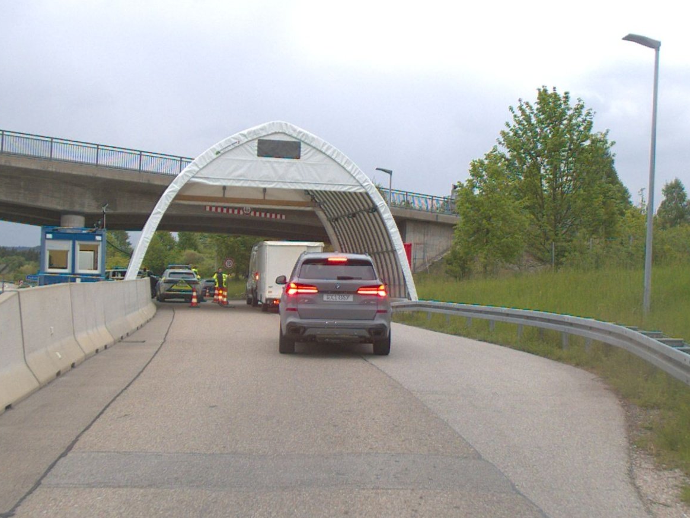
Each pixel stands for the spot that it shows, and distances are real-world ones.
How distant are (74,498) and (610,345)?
11366 mm

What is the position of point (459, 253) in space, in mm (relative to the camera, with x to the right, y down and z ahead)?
(6736, -301, 56142)

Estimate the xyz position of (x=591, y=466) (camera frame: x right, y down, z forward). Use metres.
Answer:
(2.00, 1.60, 7.75)

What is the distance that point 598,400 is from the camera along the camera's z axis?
1148cm

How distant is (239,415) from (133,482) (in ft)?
9.98

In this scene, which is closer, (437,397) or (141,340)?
(437,397)

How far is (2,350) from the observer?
33.9 ft

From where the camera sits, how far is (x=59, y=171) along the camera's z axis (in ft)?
160

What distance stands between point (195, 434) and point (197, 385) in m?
3.55

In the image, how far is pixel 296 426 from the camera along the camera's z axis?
941 cm

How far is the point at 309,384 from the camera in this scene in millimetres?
12607

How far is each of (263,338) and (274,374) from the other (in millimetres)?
7637

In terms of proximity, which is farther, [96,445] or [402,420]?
[402,420]

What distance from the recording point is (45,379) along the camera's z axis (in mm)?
11889

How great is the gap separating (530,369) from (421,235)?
170ft

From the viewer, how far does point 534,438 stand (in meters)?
8.93

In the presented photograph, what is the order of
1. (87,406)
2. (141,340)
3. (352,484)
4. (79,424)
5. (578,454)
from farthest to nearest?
(141,340) → (87,406) → (79,424) → (578,454) → (352,484)

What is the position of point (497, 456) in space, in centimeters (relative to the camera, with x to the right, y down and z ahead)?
(129, 159, 809)

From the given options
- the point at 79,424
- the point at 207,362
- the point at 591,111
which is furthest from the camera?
the point at 591,111

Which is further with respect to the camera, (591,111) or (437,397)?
(591,111)

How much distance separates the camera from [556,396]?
11832 mm

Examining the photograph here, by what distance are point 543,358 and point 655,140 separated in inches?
253

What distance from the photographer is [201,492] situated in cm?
673
